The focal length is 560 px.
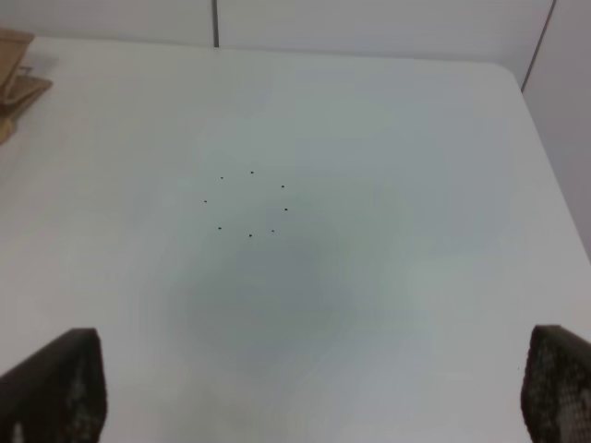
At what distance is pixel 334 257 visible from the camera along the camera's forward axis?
1.597ft

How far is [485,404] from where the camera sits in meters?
0.40

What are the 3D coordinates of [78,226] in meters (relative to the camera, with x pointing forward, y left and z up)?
(0.499, 0.193, -0.004)

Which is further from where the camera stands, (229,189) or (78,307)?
(229,189)

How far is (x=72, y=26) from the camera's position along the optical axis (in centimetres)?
69.7

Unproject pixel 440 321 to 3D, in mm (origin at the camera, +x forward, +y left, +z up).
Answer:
(448, -114, -79)

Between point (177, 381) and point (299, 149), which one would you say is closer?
point (177, 381)

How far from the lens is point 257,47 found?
71.1 centimetres

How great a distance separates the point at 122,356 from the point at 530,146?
0.45m

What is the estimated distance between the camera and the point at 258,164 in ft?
1.85

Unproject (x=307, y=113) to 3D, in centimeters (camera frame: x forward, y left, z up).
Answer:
(62.3, -1.2, 12.1)

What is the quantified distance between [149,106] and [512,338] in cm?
43.2

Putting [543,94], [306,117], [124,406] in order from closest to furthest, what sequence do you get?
[124,406] → [306,117] → [543,94]

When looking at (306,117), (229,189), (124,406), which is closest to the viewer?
(124,406)

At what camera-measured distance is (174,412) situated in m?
0.39

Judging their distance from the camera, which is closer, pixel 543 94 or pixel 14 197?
pixel 14 197

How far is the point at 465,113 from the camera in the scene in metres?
0.63

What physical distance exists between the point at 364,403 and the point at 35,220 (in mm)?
324

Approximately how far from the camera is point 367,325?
44.3 centimetres

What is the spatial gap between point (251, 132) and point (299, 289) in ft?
0.68

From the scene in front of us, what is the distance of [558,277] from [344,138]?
0.806 ft

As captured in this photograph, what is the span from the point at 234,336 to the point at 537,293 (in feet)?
0.83

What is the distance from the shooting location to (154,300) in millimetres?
450
